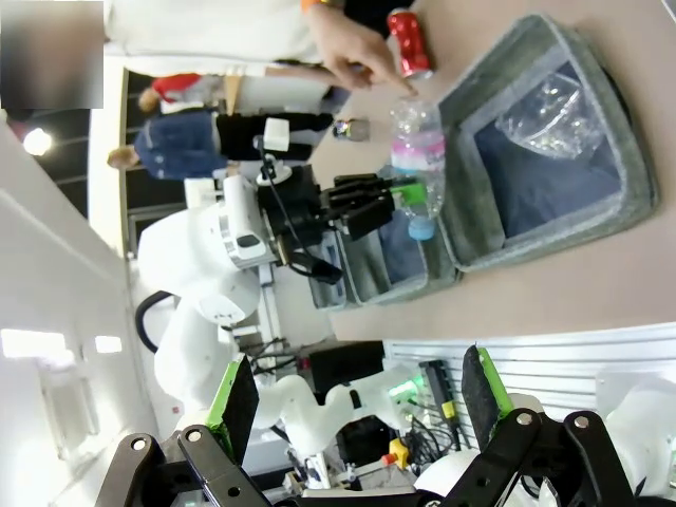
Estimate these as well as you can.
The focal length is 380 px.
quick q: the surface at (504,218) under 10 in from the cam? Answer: No.
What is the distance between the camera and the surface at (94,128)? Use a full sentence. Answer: From the viewpoint of this photo, the surface at (94,128) is 5699 mm away.
